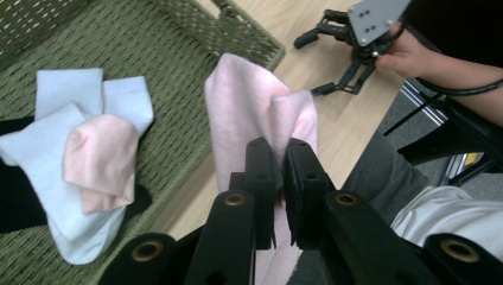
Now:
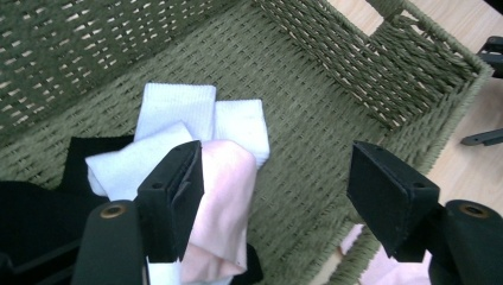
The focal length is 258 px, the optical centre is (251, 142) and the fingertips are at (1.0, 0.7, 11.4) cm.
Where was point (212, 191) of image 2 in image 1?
[95, 151]
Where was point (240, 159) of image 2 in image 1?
[118, 127]
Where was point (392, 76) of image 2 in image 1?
[239, 51]
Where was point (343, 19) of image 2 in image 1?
[197, 6]
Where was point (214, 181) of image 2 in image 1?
[96, 144]
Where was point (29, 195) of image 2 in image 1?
out of view
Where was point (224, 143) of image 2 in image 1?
[105, 116]
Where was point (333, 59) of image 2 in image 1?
[202, 37]
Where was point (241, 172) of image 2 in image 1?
[120, 136]
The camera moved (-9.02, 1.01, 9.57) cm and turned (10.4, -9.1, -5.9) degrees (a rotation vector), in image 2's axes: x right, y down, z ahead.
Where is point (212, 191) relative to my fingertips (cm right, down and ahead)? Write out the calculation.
Match in image 1: (95, 151)
Lens distortion: small
Without the rotation = (95, 151) rotated by (-10.4, 9.1, 5.9) degrees = (142, 183)
Shift in x = 142 − 212 = -70 px
Pixels from centre = 142 − 251 = -109 px
Depth = (focal length × move right − pixels from centre × move ahead) ÷ shift = (258 × (-9.02) − (-109) × 9.57) ÷ (-70) = (-2327.16 − (-1043.13)) ÷ (-70) = -1284.03 ÷ (-70) = 18.3 cm
Right of the camera = (x − centre x) × depth ÷ focal length = (212 − 251) × 18.3 ÷ 258 = -2.8 cm
Down from the camera = (y − centre y) × depth ÷ focal length = (191 − 142) × 18.3 ÷ 258 = 3.5 cm
Offset = (right, down, depth) − fingertips = (-2.8, 3.5, 18.3) − (1.0, 0.7, 11.4) = (-3.8, 2.8, 6.9) cm
Would closing now pinch that exact spot? no
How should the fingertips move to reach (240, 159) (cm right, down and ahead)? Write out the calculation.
Match in image 1: (118, 127)
Lens distortion: small
Without the rotation = (118, 127) rotated by (-10.4, 9.1, 5.9) degrees = (166, 163)
Shift in x = 166 − 240 = -74 px
Pixels from centre = 166 − 251 = -85 px
Depth = (focal length × move right − pixels from centre × move ahead) ÷ shift = (258 × (-9.02) − (-85) × 9.57) ÷ (-74) = (-2327.16 − (-813.45)) ÷ (-74) = -1513.71 ÷ (-74) = 20.5 cm
Right of the camera = (x − centre x) × depth ÷ focal length = (240 − 251) × 20.5 ÷ 258 = -0.9 cm
Down from the camera = (y − centre y) × depth ÷ focal length = (159 − 142) × 20.5 ÷ 258 = 1.4 cm
Offset = (right, down, depth) − fingertips = (-0.9, 1.4, 20.5) − (1.0, 0.7, 11.4) = (-1.9, 0.7, 9.1) cm
Would closing now pinch that exact spot? no
